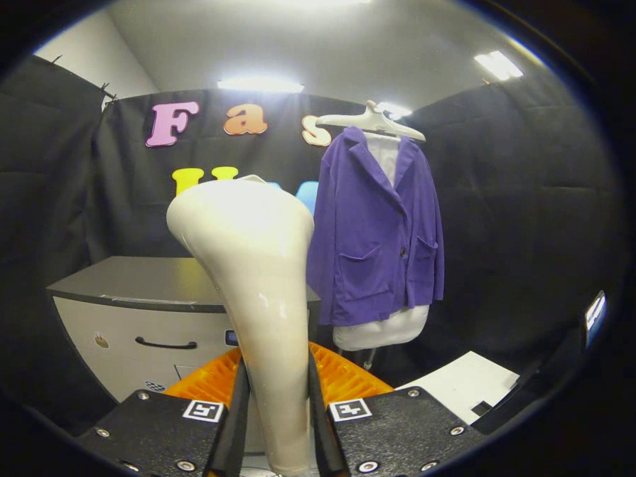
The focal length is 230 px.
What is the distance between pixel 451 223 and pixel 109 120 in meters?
1.822

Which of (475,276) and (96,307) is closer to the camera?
(96,307)

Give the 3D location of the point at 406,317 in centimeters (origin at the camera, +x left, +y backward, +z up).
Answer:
(-26.9, -61.9, -26.0)

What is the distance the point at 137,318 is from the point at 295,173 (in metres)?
1.023

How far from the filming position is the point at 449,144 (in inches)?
39.01

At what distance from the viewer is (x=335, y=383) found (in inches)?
3.55

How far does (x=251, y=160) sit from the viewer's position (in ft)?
3.512

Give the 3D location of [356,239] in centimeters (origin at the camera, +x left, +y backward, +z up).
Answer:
(-10.0, -59.5, -0.4)

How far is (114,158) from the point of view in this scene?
707 millimetres

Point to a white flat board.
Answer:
(466, 385)

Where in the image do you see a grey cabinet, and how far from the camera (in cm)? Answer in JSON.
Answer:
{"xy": [138, 314], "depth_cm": 27.1}

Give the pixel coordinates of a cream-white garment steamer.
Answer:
(253, 257)

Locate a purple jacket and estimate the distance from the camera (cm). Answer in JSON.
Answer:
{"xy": [377, 236], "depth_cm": 60.9}

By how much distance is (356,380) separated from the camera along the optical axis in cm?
9.1

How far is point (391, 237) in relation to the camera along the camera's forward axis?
2.011 ft

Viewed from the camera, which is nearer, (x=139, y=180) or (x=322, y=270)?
(x=322, y=270)

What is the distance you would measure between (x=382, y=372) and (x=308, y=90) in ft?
12.404

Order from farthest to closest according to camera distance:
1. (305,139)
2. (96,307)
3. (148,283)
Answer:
1. (305,139)
2. (148,283)
3. (96,307)

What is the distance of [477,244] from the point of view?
0.873 meters

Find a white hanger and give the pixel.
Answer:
(374, 120)

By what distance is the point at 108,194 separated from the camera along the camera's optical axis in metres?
0.707

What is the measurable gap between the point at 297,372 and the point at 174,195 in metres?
1.069
